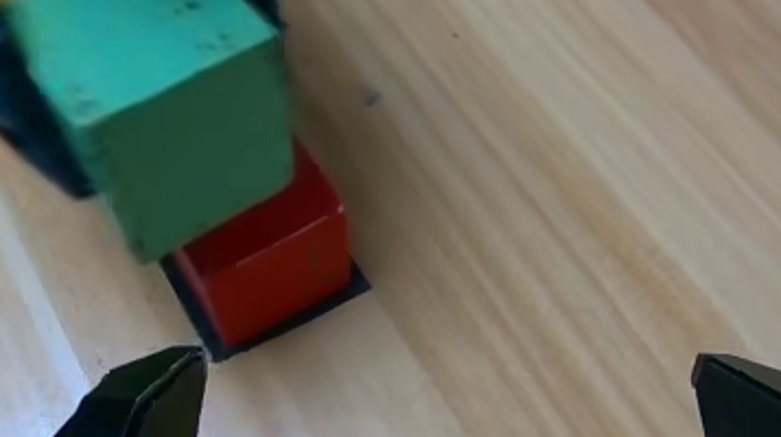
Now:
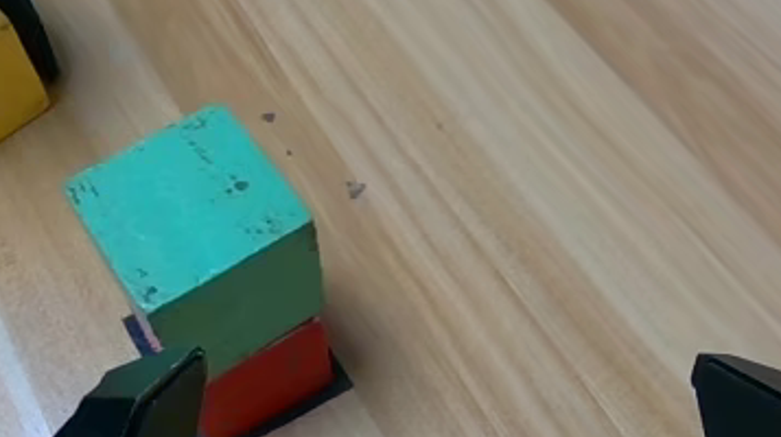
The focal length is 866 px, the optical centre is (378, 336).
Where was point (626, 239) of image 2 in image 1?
[643, 148]
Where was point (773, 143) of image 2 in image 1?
out of view
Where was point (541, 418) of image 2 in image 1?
[559, 320]
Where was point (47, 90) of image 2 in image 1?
out of view
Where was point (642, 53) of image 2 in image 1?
out of view
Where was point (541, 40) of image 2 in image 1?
out of view
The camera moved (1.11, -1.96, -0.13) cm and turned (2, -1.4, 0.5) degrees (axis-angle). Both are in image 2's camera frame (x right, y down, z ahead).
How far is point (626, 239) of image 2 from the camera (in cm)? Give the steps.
Match in image 1: (643, 148)
Lens distortion: small
With the camera's turn undone = (643, 148) rotated by (-2, 1.4, -0.5) degrees = (663, 176)
Parallax in y = 176 − 239 = -63 px
Pixels from centre = 176 − 336 = -160 px
Depth = (focal length × move down − pixels from centre × move ahead) / parallax = (866 × (-1.96) − (-160) × (-0.13)) / (-63) = (-1697.36 − 20.8) / (-63) = -1718.16 / (-63) = 27.3 cm
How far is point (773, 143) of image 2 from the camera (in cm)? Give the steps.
Match in image 1: out of view, so can't triangulate
Estimated depth ≈ 28.5 cm
